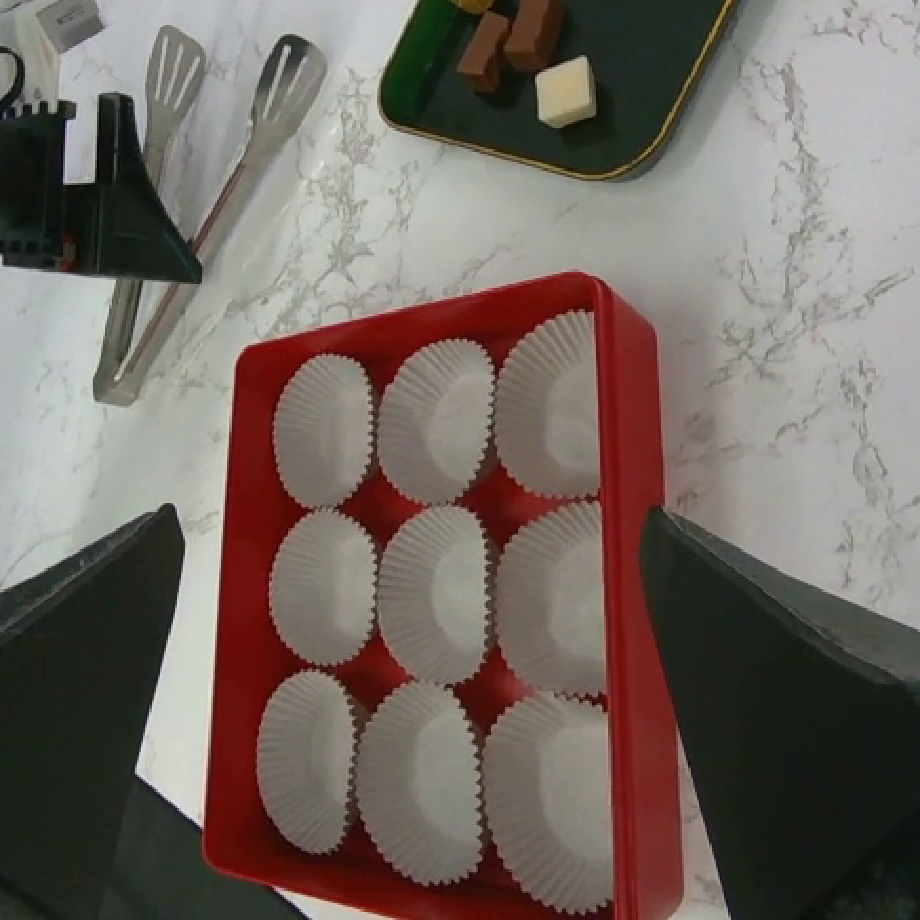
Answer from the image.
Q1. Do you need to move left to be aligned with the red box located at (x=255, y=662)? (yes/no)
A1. yes

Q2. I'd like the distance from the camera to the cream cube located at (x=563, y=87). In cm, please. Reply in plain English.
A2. It's roughly 39.6 cm from the lens.

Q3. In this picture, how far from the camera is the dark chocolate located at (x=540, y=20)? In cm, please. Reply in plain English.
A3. Roughly 41.7 cm.

